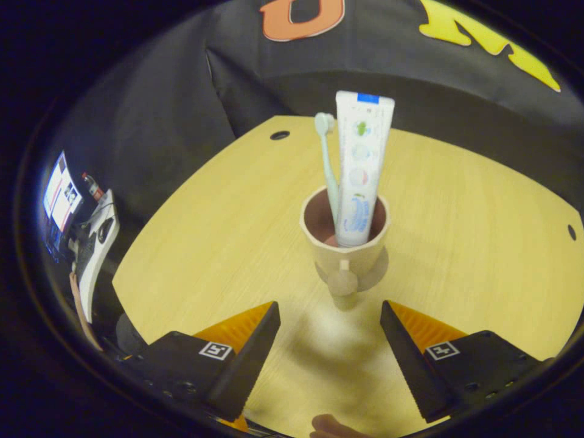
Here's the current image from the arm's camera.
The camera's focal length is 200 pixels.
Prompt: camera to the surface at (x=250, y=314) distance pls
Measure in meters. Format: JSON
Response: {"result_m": 0.130}

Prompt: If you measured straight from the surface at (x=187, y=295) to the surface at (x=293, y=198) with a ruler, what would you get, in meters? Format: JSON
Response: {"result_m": 0.278}

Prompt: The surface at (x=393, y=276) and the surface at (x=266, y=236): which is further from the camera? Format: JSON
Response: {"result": "surface at (x=266, y=236)"}

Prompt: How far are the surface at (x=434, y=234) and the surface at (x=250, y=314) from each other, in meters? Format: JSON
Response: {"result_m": 0.276}

